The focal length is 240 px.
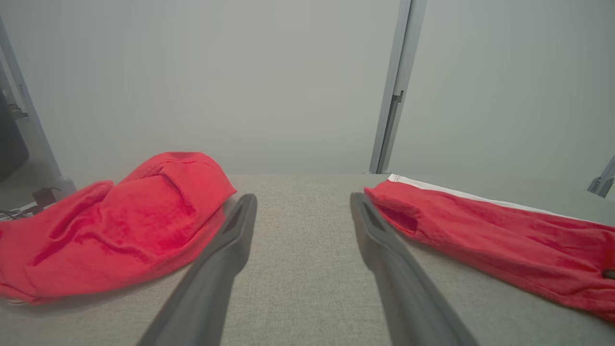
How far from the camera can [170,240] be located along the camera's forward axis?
236 mm

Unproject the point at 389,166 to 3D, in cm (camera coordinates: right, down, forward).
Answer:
(27.3, -5.9, 79.0)

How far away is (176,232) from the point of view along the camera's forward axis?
23.9cm

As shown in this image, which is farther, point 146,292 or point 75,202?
point 75,202

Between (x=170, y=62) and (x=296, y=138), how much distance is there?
37.0 centimetres

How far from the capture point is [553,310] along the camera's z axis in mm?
214

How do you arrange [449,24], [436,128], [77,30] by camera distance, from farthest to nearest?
[436,128], [449,24], [77,30]

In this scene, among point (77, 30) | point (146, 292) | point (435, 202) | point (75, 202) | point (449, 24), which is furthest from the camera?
point (449, 24)

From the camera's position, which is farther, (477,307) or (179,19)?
(179,19)

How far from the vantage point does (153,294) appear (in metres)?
0.21

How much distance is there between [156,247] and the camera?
22.9 centimetres

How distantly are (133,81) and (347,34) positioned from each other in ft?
1.81

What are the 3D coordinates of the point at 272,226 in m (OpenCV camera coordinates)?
(-0.045, 0.054, 0.297)

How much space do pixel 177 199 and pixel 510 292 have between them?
0.36 m

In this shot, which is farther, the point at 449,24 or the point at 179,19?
the point at 449,24

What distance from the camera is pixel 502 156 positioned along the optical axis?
2.607 feet

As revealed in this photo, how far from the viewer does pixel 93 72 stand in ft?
1.80

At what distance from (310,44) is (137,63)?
428 millimetres

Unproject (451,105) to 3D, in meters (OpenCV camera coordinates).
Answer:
(0.437, -0.239, 0.708)

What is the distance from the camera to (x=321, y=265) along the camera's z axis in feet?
0.81

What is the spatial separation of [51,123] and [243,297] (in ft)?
2.54

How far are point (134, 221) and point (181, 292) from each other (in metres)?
0.23

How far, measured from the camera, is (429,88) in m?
0.68
